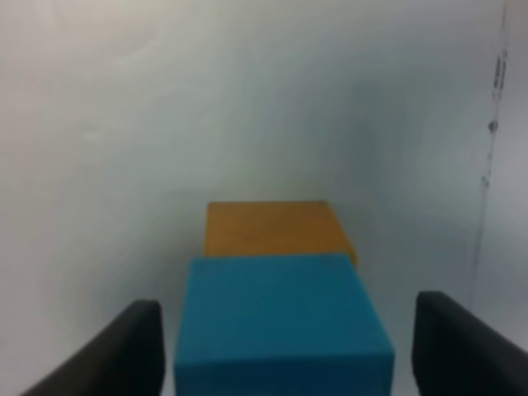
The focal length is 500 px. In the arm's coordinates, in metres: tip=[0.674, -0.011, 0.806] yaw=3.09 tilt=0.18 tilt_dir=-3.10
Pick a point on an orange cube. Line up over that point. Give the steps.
Orange cube: at (276, 227)
Going straight down, the gripper lands at: (281, 328)
Error right in the image: about 0.008 m
Error up in the image: about 0.007 m
Image right, in the arm's axes = (cos(yaw), sin(yaw)) = (cos(3.09), sin(3.09)) = (-0.999, 0.052)
Image up, in the arm's axes = (-sin(yaw), cos(yaw)) = (-0.052, -0.999)
Move = error right * image right + error up * image up = 0.008 * (-0.999, 0.052) + 0.007 * (-0.052, -0.999) = (-0.008, -0.007) m
Target = tip + move = (0.674, -0.011) + (-0.008, -0.007) = (0.666, -0.018) m
Distance to move = sqrt((-0.008)^2 + (-0.007)^2) = 0.011 m
Lined up before moving (within 0.02 m)? 0.011 < 0.02, so yes
